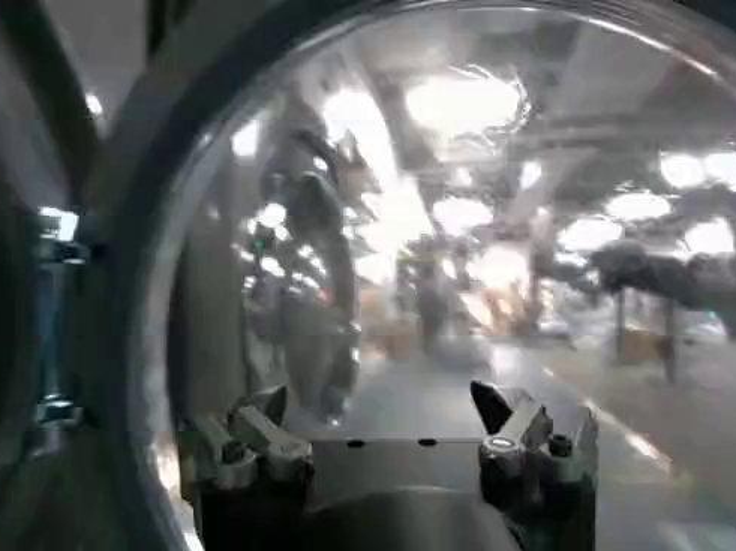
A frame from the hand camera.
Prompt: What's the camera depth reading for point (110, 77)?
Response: about 384 millimetres

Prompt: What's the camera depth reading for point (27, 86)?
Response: about 318 millimetres

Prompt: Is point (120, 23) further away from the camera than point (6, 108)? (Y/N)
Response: Y

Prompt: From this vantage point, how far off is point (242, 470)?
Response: about 140 millimetres

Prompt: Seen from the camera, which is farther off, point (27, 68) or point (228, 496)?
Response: point (27, 68)

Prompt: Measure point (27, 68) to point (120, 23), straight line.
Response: about 109 millimetres

